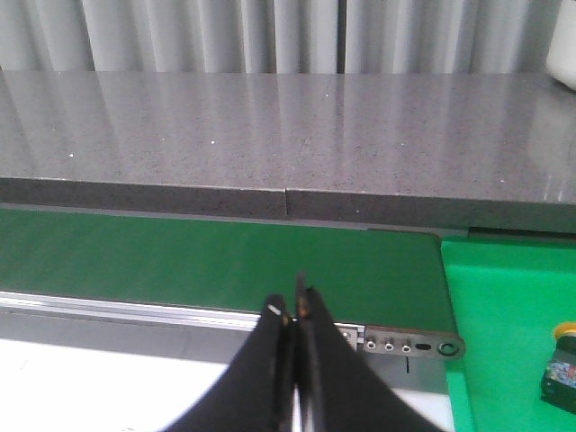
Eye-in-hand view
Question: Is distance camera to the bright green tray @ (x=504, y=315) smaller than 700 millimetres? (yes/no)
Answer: yes

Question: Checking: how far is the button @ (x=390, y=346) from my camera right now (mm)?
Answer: 377

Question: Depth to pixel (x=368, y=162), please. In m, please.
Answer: 0.619

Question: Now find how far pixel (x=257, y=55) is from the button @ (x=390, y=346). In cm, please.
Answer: 93.8

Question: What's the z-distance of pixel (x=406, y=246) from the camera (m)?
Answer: 0.474

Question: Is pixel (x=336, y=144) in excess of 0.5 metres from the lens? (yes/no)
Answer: yes

